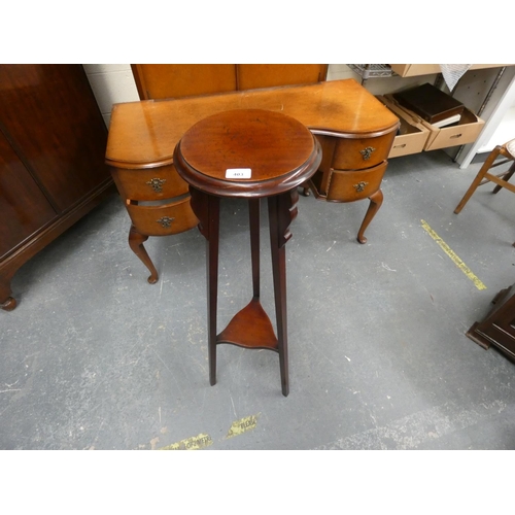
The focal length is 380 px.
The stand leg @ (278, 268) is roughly 0.036 metres across.
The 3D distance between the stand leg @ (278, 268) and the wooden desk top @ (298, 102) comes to 1.006 metres.
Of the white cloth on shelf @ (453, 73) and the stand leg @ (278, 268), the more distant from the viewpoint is the white cloth on shelf.
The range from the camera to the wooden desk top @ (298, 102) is 1.812 metres.
